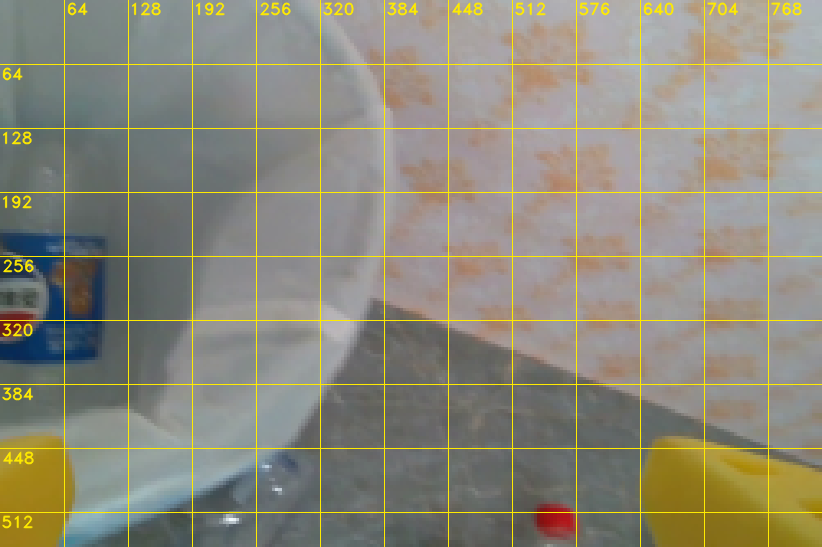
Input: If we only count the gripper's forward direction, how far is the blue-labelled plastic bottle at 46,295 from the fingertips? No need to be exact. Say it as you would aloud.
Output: Nine inches
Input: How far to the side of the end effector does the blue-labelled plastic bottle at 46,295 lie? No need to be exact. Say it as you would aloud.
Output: Left: seven inches
